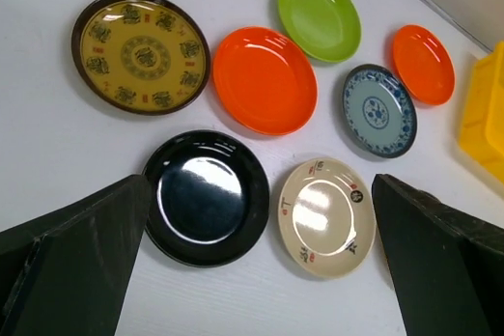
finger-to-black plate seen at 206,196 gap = 28.7 centimetres
